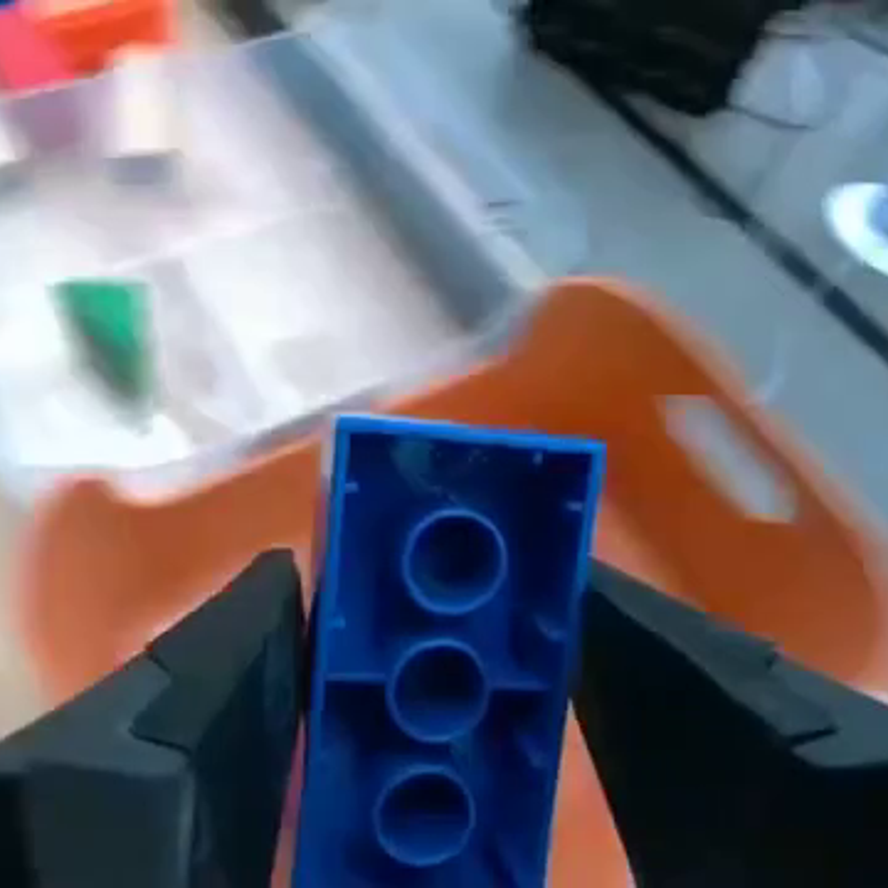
Q: From the fingertips, how far forward (along the gripper axis) is the red block near 18,53?
A: Approx. 287 millimetres.
Q: Robot, is the orange tub near 129,558 under 290 millimetres from your finger tips?
A: Yes.
Q: To point the jaws dead-on at the green block near 99,304, how much should they move horizontally and vertically in the tool frame?
A: That's 101 millimetres left and 5 millimetres up.
Q: To center the gripper on the red block near 18,53, go left or right?
A: That's left.
Q: What horizontal-and-vertical displacement aligns the gripper with the blue block near 462,504?
A: The offset is 2 millimetres right and 16 millimetres up.
